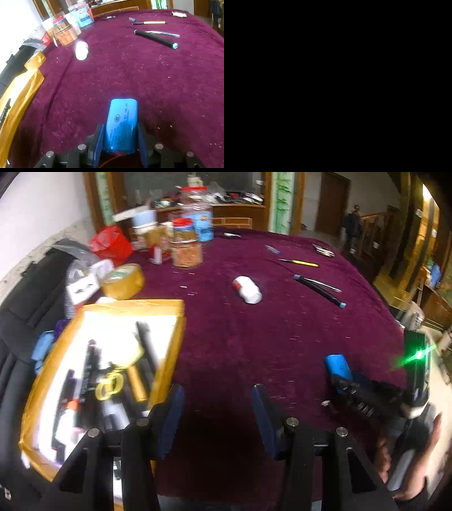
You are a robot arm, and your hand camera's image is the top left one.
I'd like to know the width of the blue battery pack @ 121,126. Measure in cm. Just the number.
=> 3.4
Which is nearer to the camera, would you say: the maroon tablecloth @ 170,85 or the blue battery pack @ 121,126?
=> blue battery pack
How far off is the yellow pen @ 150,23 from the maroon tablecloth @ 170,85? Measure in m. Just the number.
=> 0.324
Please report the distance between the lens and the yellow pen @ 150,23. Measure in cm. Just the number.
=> 32.5
